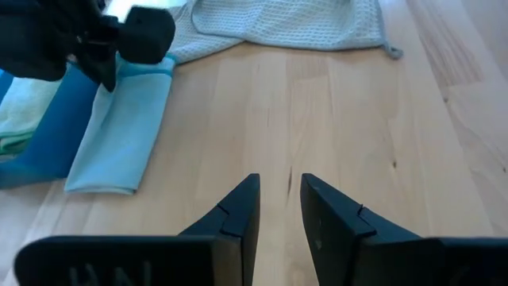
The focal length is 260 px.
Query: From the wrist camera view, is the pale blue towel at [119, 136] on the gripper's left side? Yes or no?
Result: Yes
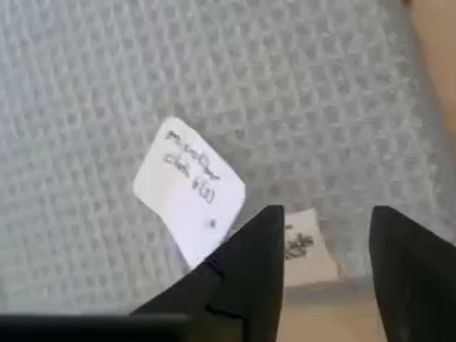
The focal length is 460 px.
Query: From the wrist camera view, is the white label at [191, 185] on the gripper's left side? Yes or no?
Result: Yes
